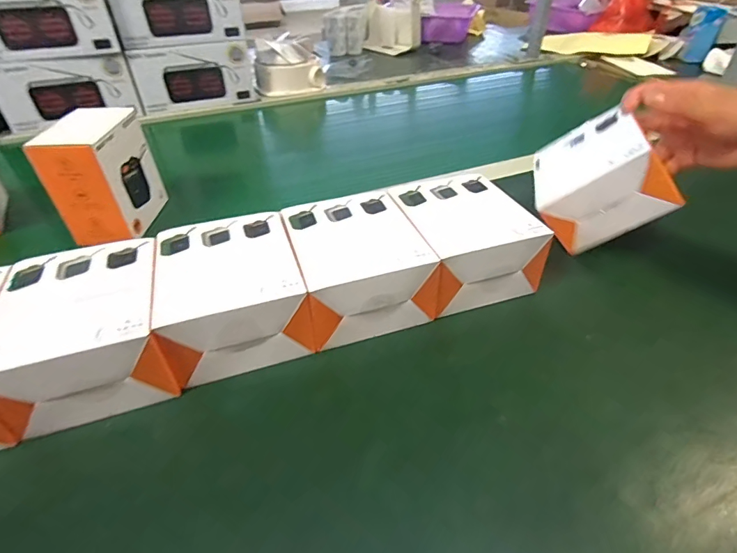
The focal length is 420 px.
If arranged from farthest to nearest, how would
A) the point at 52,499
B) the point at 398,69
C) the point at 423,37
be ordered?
the point at 423,37, the point at 398,69, the point at 52,499

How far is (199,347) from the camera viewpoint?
0.907ft

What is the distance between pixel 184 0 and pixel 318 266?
0.602 metres

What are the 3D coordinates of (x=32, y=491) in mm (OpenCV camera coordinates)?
(-194, 124, 241)

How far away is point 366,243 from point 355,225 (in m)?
0.026

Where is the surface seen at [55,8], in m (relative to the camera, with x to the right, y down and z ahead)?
(-0.443, -0.379, 0.590)

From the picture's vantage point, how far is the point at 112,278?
28.8 centimetres

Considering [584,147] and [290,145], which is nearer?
[584,147]

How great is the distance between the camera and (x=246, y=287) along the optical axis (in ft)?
0.920

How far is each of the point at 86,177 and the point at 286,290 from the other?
0.865 ft

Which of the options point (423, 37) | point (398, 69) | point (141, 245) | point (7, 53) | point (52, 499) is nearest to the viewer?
point (52, 499)

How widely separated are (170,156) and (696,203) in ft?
2.648

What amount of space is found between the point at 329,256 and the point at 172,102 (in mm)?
589

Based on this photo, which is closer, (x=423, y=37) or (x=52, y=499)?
(x=52, y=499)

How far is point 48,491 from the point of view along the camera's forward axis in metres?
0.242

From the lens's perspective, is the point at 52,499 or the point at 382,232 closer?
the point at 52,499

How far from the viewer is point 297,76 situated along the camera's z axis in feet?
2.603

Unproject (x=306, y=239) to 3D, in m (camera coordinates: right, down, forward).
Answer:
(-0.049, -0.029, 0.326)

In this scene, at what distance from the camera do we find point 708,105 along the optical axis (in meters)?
0.360

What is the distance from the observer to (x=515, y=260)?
328 millimetres

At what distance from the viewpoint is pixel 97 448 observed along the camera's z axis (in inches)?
10.34

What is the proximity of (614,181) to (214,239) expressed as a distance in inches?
12.97

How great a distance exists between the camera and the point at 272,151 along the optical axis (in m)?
0.863
